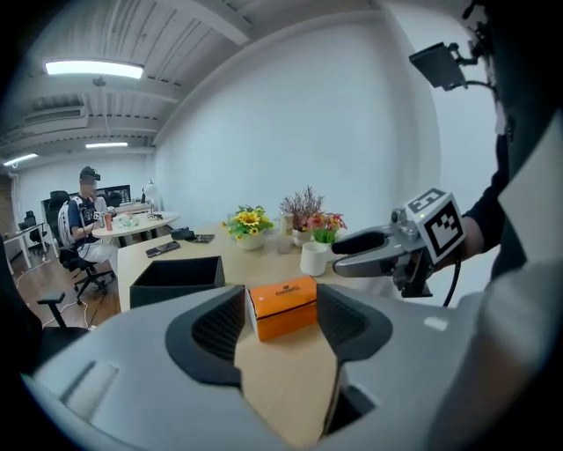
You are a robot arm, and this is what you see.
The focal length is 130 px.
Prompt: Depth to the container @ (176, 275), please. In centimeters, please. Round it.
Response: approx. 31 cm

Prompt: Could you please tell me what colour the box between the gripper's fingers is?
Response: The box between the gripper's fingers is mainly orange.

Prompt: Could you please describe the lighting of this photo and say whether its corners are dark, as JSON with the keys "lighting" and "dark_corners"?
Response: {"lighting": "bright indoor lighting", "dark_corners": true}

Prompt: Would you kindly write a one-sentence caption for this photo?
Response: A gripper reaches towards a small box on a table decorated with flowers in a bright, white-walled room.

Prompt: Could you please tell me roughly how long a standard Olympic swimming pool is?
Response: A standard Olympic swimming pool is 50 metres long.

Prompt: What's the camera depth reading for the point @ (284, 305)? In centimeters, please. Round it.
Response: approx. 22 cm

